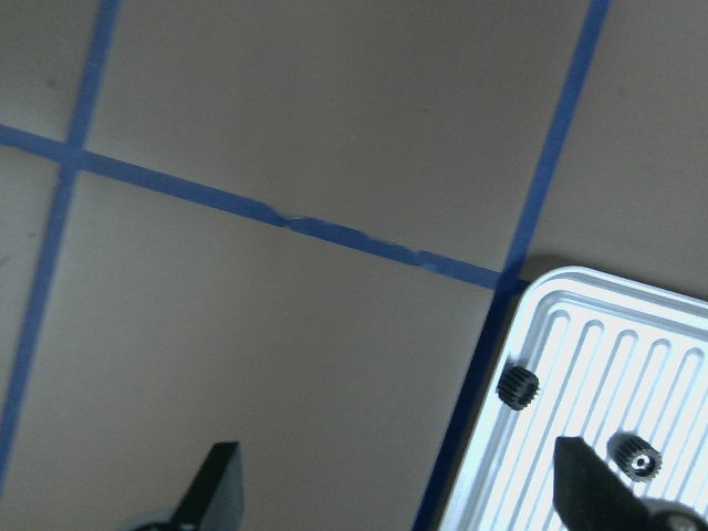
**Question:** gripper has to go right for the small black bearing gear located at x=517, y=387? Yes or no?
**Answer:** Yes.

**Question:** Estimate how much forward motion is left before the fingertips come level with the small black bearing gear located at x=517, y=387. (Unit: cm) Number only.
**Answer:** 11

